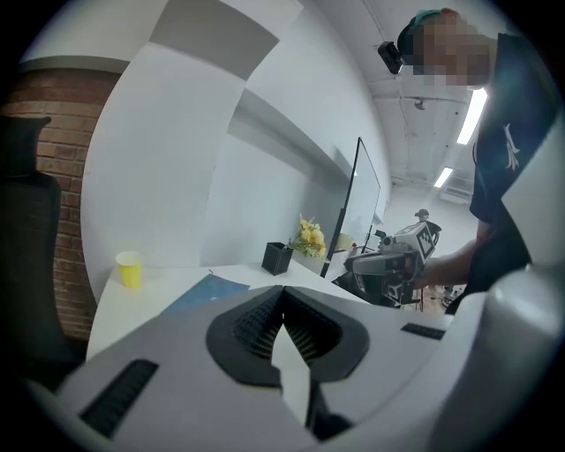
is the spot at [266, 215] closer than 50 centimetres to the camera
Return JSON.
{"result": false}
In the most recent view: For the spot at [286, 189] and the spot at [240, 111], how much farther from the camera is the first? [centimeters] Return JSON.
{"result_cm": 35.3}
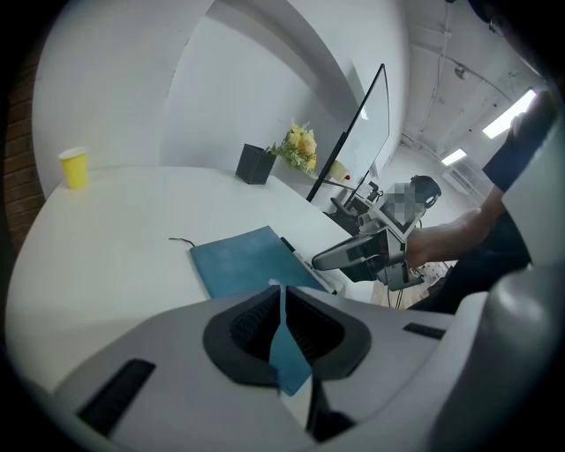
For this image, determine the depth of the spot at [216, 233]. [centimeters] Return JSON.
{"result_cm": 22.4}
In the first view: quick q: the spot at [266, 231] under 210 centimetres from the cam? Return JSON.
{"result": true}
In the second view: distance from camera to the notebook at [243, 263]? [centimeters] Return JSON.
{"result_cm": 19.0}
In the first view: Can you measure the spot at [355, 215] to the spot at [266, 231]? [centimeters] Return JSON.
{"result_cm": 77.6}
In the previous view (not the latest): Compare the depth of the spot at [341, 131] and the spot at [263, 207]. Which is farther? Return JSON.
{"result": "spot at [341, 131]"}
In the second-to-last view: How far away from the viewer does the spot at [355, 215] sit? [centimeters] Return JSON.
{"result_cm": 106.4}
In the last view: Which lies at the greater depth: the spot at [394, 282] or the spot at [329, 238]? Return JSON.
{"result": "spot at [329, 238]"}
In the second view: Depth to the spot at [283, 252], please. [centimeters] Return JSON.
{"result_cm": 24.2}
